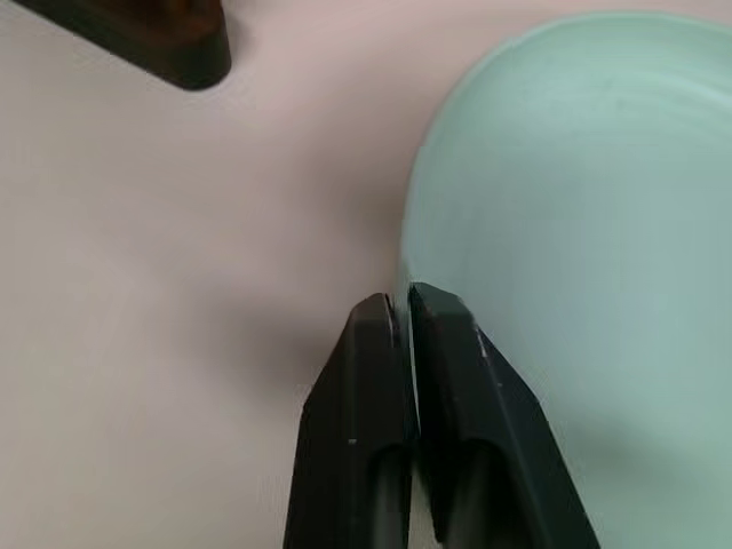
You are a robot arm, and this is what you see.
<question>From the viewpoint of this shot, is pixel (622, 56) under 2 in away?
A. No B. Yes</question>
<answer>A</answer>
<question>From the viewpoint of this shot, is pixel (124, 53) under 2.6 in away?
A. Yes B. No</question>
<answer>B</answer>
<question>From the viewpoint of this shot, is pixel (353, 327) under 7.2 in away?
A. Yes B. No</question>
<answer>A</answer>
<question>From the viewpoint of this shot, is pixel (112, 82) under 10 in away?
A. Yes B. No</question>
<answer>A</answer>
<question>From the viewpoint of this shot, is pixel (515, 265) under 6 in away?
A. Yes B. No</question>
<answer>A</answer>
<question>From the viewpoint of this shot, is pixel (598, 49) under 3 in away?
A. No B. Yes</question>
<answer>A</answer>
